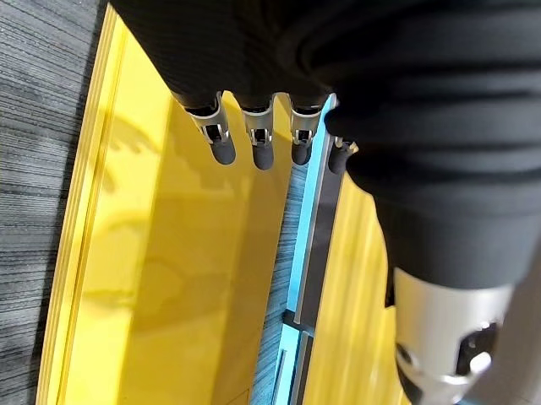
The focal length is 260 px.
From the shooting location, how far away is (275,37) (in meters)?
0.061

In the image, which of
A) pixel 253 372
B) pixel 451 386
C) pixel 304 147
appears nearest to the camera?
pixel 451 386

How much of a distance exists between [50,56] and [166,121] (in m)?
0.201

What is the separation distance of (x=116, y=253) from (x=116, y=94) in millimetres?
184

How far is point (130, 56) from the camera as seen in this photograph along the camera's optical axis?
0.298 metres

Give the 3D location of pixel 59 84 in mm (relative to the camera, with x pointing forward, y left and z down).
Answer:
(381, 313, -192)

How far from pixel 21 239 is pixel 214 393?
0.421 m

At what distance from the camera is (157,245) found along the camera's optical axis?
0.366m

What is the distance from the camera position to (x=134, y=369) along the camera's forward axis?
1.218 feet

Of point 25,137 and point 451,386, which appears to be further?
point 25,137

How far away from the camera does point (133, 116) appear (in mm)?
313

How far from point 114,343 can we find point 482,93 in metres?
0.426

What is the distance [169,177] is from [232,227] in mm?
150

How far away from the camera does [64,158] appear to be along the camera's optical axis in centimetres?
39.5

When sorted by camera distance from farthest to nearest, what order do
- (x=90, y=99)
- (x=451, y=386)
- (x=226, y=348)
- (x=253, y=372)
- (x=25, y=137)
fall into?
(x=253, y=372)
(x=226, y=348)
(x=25, y=137)
(x=90, y=99)
(x=451, y=386)

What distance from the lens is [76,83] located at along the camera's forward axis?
39.7cm

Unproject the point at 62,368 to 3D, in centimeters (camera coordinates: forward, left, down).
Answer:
(31.2, 25.3, 17.9)

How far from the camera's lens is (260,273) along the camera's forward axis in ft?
1.891

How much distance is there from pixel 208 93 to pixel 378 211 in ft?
0.240

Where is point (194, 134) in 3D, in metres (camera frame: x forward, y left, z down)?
(0.383, 0.118, -0.121)

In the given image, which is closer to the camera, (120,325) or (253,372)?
(120,325)

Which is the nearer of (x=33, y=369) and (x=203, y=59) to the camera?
(x=203, y=59)

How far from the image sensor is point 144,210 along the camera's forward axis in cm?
34.3
